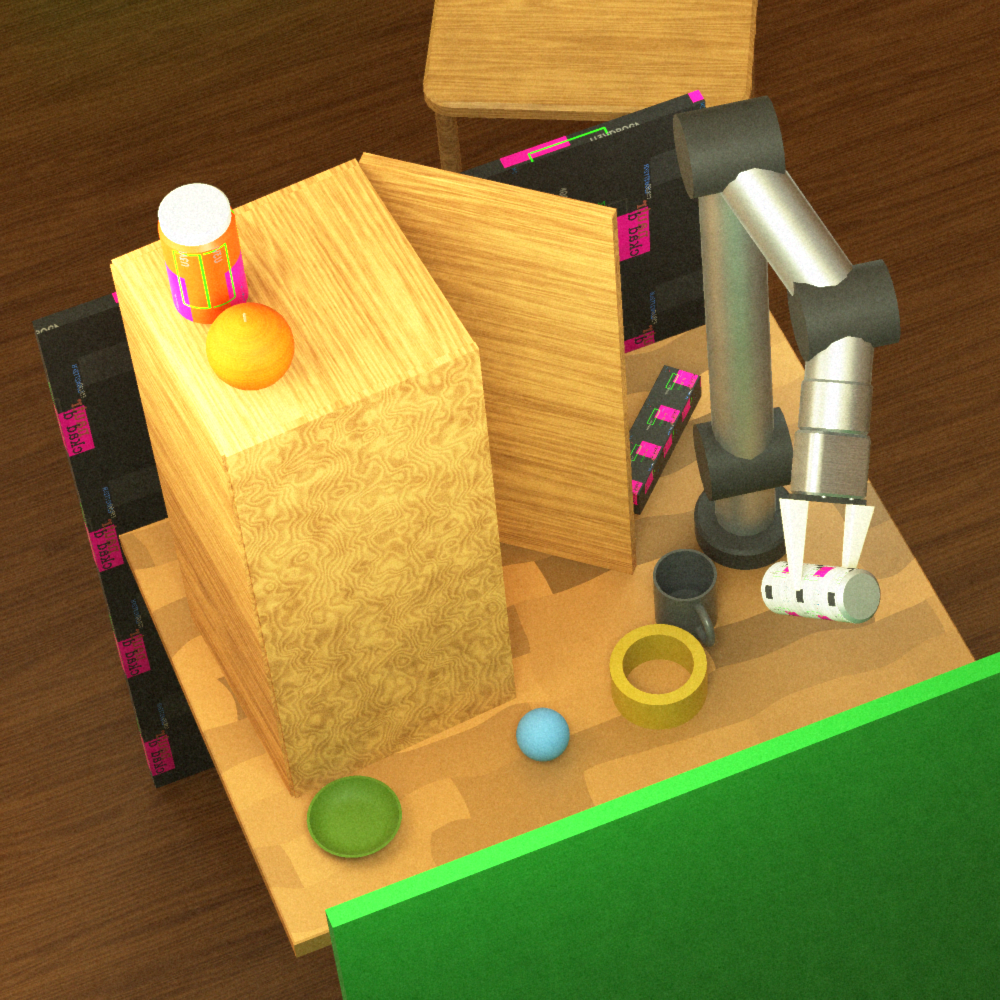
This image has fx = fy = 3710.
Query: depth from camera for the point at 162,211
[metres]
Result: 3.44 metres
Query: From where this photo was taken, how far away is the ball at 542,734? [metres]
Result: 3.88 metres
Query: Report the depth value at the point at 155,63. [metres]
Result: 5.66 metres
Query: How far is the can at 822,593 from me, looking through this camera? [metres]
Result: 3.60 metres
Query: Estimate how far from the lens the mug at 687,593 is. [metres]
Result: 4.04 metres
